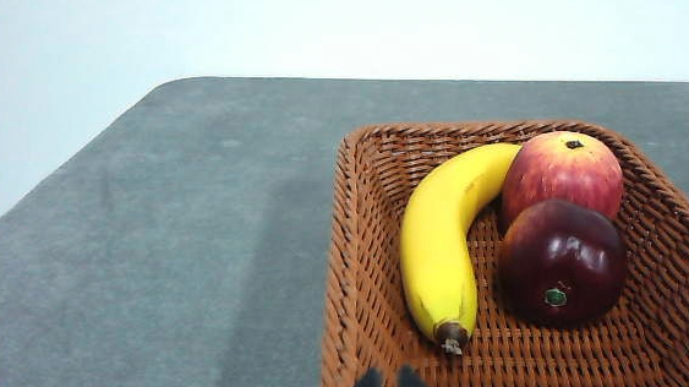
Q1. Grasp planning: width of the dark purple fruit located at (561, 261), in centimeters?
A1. Approximately 6.2 centimeters.

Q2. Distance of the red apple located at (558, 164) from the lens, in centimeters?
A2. Approximately 31.8 centimeters.

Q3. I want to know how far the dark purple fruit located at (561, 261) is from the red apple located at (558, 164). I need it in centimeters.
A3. Approximately 7.6 centimeters.

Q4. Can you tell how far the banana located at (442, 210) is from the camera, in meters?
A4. Approximately 0.317 meters.

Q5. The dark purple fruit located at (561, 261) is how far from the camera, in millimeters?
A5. Approximately 267 millimeters.

